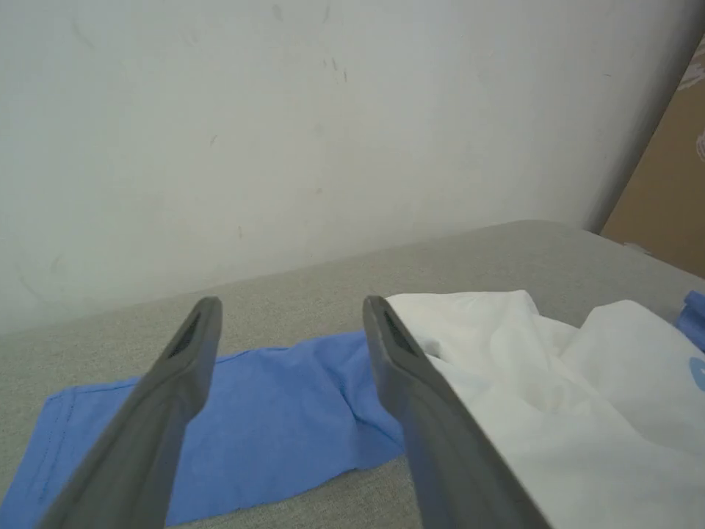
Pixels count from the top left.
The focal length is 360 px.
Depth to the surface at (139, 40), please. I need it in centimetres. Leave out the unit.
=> 32.3
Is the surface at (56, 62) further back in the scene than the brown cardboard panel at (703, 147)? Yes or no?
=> no
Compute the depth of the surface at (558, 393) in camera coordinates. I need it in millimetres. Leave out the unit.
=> 213
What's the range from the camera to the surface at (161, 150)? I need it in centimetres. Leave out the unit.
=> 38.7
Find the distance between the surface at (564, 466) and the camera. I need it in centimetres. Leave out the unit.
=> 18.0
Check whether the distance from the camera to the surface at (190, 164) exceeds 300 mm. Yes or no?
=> yes
